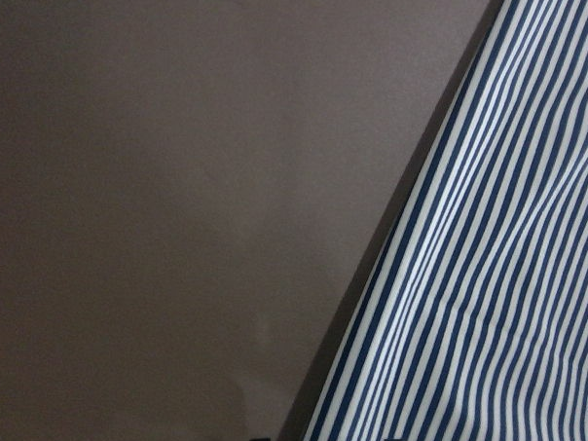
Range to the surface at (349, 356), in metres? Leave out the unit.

0.175

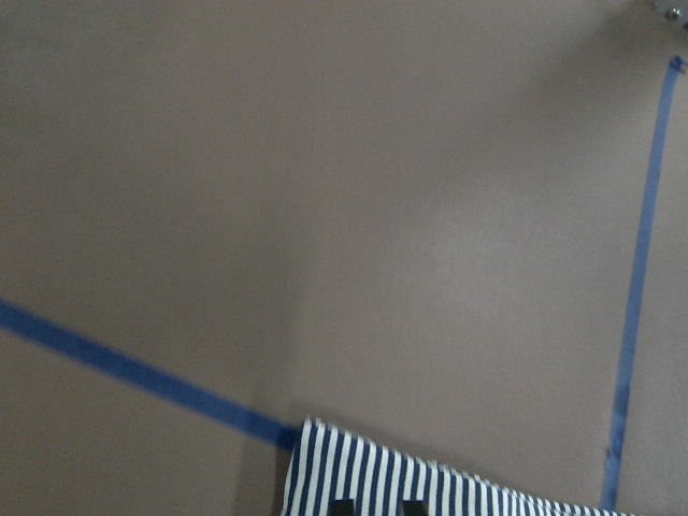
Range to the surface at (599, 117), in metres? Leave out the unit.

0.340

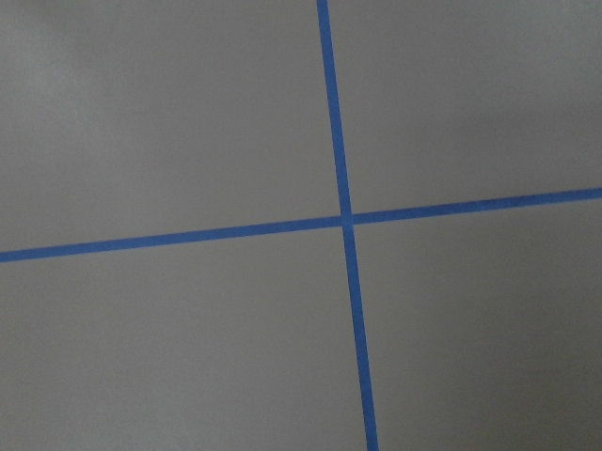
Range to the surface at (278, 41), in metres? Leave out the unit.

0.410

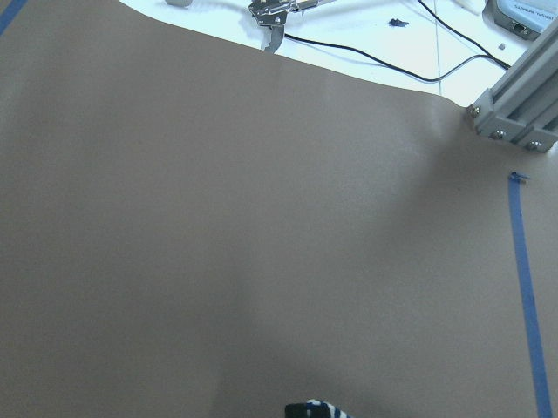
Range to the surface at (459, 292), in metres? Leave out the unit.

0.268

